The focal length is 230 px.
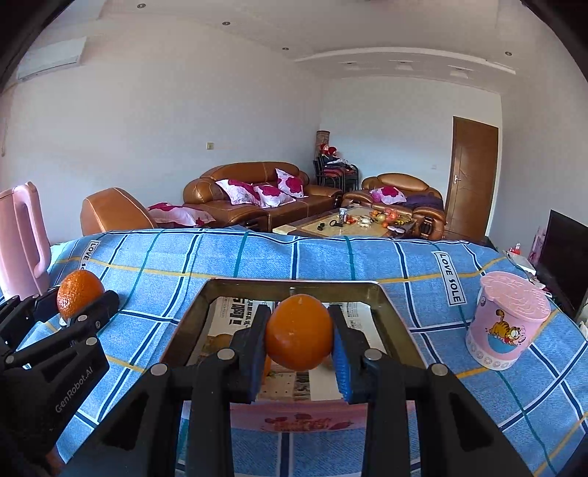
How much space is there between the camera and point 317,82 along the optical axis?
3605 millimetres

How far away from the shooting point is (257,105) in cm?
274.4

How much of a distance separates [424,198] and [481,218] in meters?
1.435

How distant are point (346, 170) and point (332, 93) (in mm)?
1830

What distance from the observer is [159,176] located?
1.988 meters

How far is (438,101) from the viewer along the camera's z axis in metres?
2.712

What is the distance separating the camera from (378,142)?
359.5 centimetres

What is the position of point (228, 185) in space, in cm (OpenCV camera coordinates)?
(-69.8, -68.9, 218.8)

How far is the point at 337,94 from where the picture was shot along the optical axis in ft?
11.993

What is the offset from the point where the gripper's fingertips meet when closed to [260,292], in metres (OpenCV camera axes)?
(-0.044, 0.011, 0.129)

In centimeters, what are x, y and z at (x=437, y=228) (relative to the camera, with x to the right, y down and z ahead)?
(188.1, -31.9, 258.8)

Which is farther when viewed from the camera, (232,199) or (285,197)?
(285,197)

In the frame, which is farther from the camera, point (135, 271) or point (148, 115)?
point (148, 115)

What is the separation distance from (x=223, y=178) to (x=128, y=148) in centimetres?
116.3

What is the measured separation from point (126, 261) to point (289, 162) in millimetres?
3672

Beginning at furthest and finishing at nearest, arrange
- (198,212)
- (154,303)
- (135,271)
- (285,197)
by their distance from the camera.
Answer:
(285,197), (198,212), (135,271), (154,303)

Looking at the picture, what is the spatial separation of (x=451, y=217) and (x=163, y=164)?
439.1 centimetres

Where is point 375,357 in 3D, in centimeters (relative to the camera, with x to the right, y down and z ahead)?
(2.9, 3.8, 7.3)

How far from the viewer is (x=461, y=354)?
0.190m

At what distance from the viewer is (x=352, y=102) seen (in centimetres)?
357.7

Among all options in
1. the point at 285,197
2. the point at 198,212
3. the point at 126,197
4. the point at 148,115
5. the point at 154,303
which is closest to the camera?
the point at 154,303

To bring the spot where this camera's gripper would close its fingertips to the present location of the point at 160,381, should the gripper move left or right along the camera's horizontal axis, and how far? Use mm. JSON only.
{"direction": "left", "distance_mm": 47}

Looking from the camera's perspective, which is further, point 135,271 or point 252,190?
point 252,190

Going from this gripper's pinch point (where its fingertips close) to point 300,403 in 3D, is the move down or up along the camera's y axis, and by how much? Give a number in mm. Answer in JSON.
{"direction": "down", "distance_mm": 56}

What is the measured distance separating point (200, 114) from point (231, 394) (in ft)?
9.408

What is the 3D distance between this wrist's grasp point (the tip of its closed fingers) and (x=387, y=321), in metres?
0.140

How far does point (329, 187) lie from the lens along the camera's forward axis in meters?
3.565
